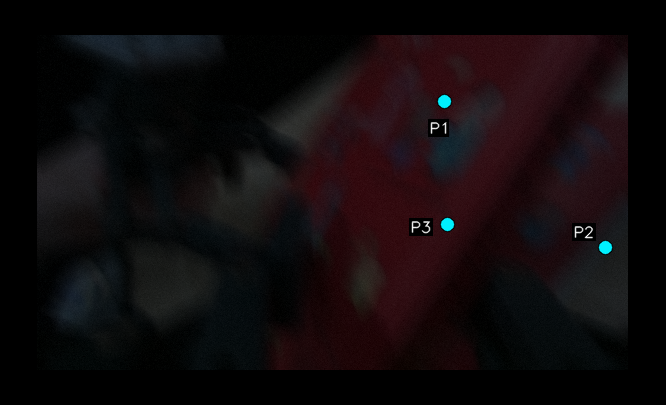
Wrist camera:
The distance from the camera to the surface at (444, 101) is 7.7 centimeters.
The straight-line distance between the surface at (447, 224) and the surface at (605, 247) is 16.0 centimeters.
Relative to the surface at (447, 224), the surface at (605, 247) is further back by 10.1 centimeters.
